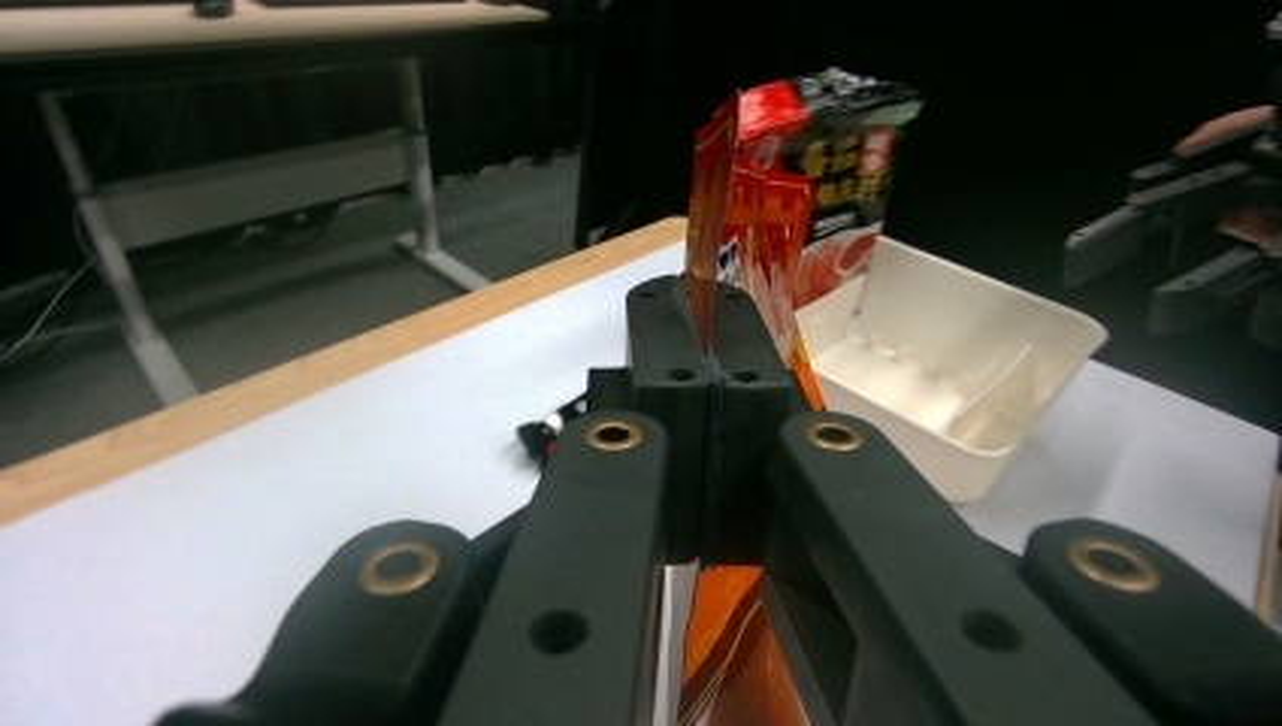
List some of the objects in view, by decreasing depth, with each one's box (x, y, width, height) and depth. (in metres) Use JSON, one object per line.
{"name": "white desk", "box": [0, 0, 547, 405], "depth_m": 1.417}
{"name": "white plastic container", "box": [798, 236, 309, 266], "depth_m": 0.493}
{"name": "small black object", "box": [517, 393, 70, 70], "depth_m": 0.407}
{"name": "white desk", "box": [0, 221, 1279, 505], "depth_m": 0.328}

